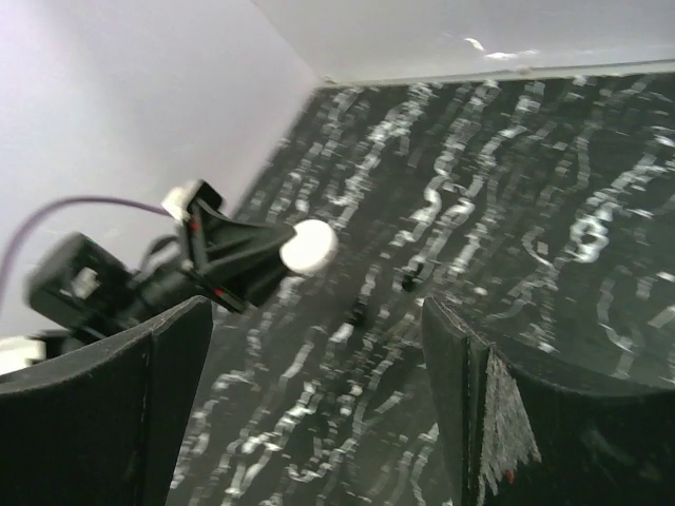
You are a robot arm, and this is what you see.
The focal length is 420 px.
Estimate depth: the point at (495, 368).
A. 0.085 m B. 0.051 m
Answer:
A.
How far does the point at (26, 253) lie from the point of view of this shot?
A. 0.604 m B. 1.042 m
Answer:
A.
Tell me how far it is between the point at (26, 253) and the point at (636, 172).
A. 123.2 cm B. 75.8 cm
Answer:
B.
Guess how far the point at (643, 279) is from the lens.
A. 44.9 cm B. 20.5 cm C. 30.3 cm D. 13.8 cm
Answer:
C.
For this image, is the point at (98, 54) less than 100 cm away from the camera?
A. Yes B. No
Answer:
A.
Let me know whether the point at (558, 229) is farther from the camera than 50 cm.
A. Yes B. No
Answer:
B.
